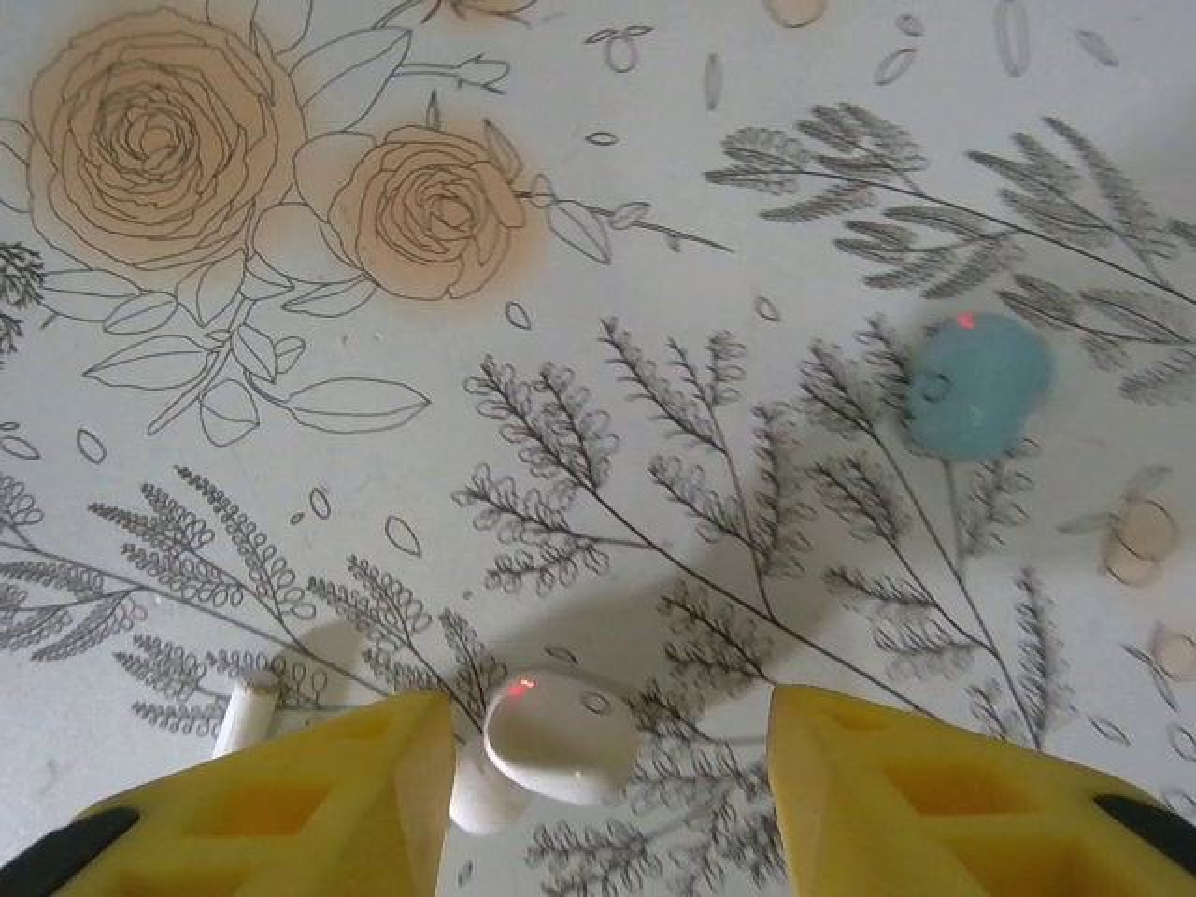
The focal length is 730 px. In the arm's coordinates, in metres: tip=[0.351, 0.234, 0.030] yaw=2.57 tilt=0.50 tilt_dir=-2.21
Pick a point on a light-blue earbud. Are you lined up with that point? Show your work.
Light-blue earbud: pixel (974, 385)
Going straight down, the gripper lands at: (610, 712)
Error right in the image ~ 0.049 m
Error up in the image ~ 0.044 m
Image right, in the arm's axes = (cos(yaw), sin(yaw)) = (cos(2.57), sin(2.57)) = (-0.841, 0.541)
Image up, in the arm's axes = (-sin(yaw), cos(yaw)) = (-0.541, -0.841)
Move = error right * image right + error up * image up = 0.049 * (-0.841, 0.541) + 0.044 * (-0.541, -0.841) = (-0.065, -0.010) m
Goal = tip + move = (0.351, 0.234) + (-0.065, -0.010) = (0.286, 0.224) m
Distance to move = sqrt((-0.065)**2 + (-0.010)**2) = 0.066 m
Lined up (within 0.02 m)? 0.066 >= 0.02, so no
